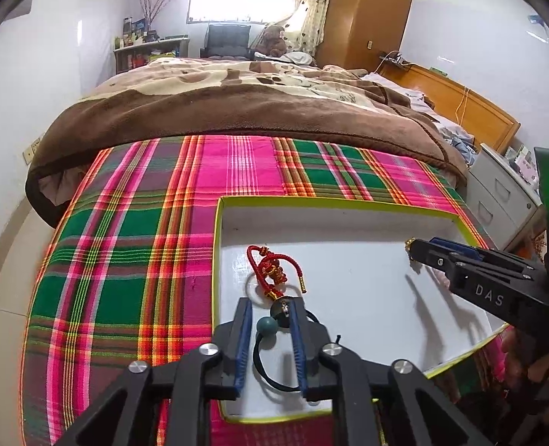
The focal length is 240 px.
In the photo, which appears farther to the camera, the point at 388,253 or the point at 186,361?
the point at 388,253

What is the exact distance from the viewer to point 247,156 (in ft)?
0.942

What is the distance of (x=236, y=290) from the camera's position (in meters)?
0.156

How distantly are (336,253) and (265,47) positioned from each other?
105.11 inches

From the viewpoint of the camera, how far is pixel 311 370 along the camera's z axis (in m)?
0.068

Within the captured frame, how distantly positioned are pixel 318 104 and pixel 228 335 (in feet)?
2.659

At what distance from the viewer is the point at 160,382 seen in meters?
0.058

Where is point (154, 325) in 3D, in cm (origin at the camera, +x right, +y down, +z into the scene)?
(-7.8, 6.5, 12.7)

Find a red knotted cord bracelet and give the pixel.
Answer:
(271, 270)

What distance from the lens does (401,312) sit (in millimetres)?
159

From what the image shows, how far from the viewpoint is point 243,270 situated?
0.168 meters

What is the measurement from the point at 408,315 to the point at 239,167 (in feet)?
0.759

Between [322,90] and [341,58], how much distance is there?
134.4 centimetres

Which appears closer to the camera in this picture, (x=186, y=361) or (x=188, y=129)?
(x=186, y=361)

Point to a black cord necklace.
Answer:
[259, 363]

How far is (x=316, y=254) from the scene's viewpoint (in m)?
0.189

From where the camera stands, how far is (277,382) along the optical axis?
0.114 meters

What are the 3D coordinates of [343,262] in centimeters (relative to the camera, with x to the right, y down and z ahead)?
(5.8, 3.3, 18.7)

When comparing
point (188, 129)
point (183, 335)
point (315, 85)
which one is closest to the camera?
point (183, 335)
